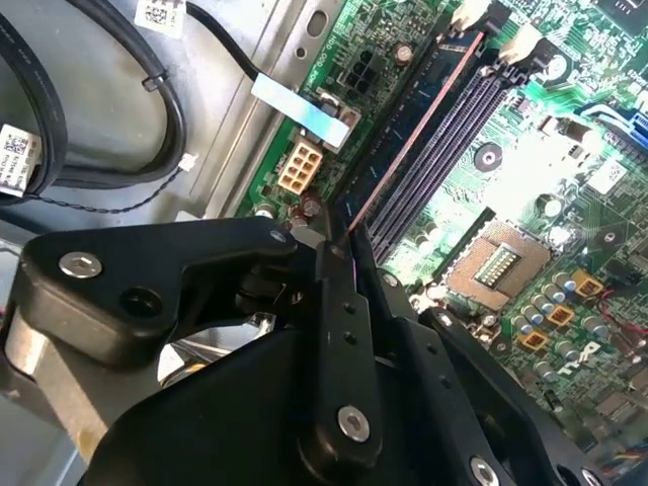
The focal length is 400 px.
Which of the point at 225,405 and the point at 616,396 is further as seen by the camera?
the point at 616,396

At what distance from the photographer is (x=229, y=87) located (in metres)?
0.162

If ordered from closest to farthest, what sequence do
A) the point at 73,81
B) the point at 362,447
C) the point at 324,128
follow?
the point at 362,447
the point at 324,128
the point at 73,81

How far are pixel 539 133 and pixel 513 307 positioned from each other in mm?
87

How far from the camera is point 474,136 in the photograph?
0.509ft

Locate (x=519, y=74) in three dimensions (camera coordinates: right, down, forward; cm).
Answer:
(6.8, -5.8, 13.7)

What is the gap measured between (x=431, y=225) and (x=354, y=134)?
0.054 m

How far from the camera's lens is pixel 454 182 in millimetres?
169

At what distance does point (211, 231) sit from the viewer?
9.7cm

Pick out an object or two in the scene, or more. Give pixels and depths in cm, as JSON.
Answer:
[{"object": "ram", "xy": [420, 126], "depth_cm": 13.0}]

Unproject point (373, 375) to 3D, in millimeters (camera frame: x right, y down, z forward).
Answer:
(9, 25, 75)

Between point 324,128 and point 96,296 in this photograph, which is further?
point 324,128

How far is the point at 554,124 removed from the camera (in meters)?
0.159

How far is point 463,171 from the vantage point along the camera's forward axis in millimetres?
167

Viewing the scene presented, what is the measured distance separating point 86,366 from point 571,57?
18.0cm

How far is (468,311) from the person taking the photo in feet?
0.653

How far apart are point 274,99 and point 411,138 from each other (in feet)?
0.158

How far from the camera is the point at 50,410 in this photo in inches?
2.76
